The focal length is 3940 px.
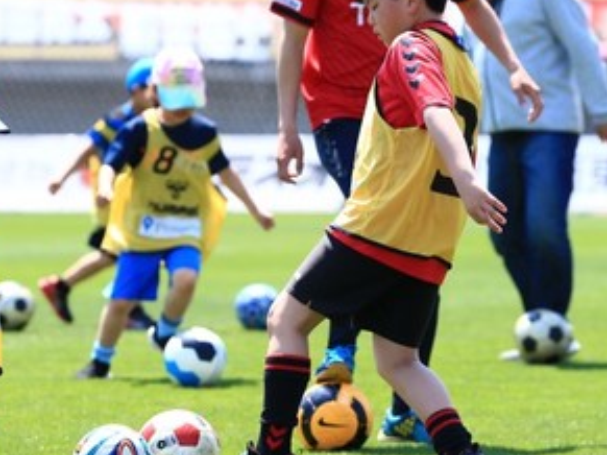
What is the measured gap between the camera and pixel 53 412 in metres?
16.7

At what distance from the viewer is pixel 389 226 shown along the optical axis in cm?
1225

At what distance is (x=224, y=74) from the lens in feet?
199

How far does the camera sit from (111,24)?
71.5 metres

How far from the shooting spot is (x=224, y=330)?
944 inches

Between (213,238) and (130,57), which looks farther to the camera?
(130,57)

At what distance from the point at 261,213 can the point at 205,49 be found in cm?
5187

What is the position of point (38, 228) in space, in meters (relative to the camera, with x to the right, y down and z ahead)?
(-2.86, 0.01, 42.66)

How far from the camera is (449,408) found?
40.5 ft

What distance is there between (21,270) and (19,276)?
111 centimetres

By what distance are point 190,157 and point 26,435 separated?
5469mm

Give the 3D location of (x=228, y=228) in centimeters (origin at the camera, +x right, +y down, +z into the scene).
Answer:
(-83, 1, 4387)

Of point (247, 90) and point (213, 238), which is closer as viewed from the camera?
point (213, 238)

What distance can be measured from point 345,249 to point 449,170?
0.95 m

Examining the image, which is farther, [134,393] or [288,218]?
[288,218]

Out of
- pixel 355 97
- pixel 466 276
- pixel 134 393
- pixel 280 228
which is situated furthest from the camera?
pixel 280 228

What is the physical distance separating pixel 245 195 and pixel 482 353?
213 cm

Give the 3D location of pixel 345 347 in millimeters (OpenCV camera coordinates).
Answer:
(158, 453, 14902)

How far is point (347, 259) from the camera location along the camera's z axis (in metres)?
12.3

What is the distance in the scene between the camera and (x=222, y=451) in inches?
571

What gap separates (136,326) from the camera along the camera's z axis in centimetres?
2418

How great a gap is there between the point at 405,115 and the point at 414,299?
654mm

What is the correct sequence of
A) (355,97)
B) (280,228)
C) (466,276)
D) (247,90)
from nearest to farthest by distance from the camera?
(355,97), (466,276), (280,228), (247,90)
